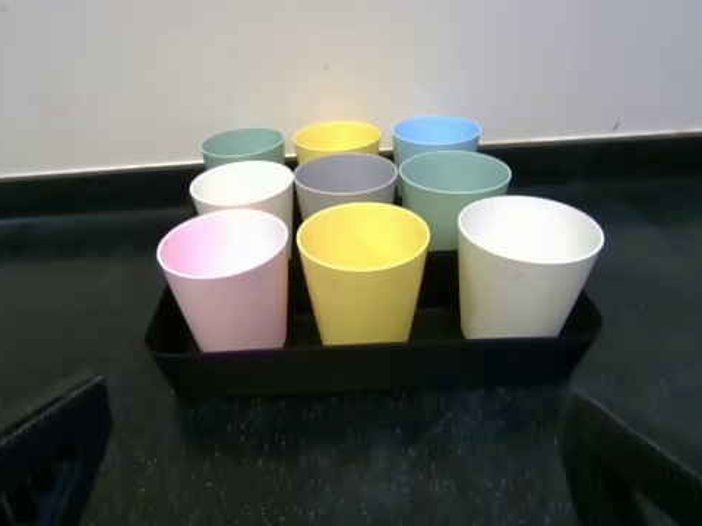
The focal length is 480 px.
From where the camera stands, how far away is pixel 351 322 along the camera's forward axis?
0.260 meters

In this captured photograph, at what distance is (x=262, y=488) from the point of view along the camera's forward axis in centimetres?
23.8

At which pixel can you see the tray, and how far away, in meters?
[364,367], 0.273 meters

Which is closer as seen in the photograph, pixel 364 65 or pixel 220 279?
pixel 220 279

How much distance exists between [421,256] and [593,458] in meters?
0.169

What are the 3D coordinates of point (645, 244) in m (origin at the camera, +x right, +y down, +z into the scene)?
(0.248, -0.015, 0.422)

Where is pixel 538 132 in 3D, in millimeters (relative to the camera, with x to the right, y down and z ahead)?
(187, -131, 492)

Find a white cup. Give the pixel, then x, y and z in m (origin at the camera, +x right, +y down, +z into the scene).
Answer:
[525, 263], at (0.087, 0.000, 0.245)

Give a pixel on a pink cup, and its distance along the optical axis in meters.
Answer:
(225, 278), 0.238 meters

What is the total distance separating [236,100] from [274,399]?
0.983ft

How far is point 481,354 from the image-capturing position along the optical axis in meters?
0.270

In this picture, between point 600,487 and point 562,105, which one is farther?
point 562,105

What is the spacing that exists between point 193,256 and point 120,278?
0.155m

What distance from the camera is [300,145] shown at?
398 mm

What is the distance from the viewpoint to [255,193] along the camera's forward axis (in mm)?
358

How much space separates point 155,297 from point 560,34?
1.405 ft

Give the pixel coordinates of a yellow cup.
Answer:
[363,271]

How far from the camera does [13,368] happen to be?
310mm

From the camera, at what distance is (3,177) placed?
1.524 ft

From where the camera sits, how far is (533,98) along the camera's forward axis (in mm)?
474

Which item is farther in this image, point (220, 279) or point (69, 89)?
point (69, 89)
